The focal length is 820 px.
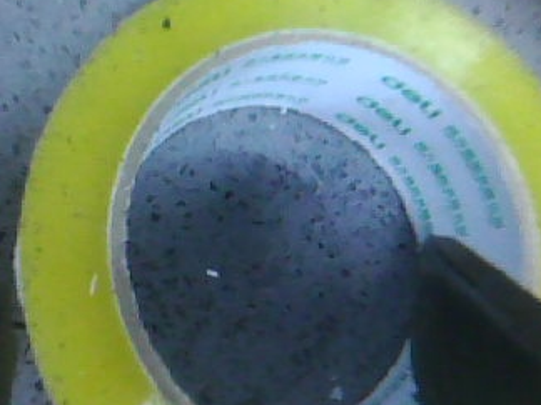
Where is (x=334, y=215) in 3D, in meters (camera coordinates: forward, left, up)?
(0.203, -0.016, -0.003)

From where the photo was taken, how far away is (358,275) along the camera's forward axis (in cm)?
20.2

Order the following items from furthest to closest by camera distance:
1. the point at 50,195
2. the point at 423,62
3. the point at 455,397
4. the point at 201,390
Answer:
the point at 201,390 → the point at 423,62 → the point at 50,195 → the point at 455,397

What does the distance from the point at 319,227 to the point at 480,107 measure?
53 millimetres

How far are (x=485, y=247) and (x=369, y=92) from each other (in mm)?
40

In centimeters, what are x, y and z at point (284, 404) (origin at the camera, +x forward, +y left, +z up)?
(19.2, -0.3, -4.5)

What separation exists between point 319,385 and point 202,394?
2.7 centimetres

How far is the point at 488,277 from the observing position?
0.345ft

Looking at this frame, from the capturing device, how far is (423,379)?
118 mm

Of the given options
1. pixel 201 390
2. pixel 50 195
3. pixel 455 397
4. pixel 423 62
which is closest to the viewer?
pixel 455 397

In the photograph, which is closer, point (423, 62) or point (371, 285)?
point (423, 62)

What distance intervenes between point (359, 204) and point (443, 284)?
9.9 cm

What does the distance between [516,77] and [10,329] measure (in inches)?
4.29

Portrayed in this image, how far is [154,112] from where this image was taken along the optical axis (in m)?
0.145

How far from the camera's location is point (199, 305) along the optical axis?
191 mm

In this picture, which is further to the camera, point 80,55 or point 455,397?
point 80,55

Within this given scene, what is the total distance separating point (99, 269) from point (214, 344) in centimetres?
5.9

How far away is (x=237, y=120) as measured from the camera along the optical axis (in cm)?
20.0

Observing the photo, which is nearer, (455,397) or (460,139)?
(455,397)

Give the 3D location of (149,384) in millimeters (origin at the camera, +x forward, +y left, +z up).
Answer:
(135, 19, -29)

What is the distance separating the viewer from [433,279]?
0.362ft

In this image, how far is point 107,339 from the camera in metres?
0.135

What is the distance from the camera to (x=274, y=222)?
0.652 feet
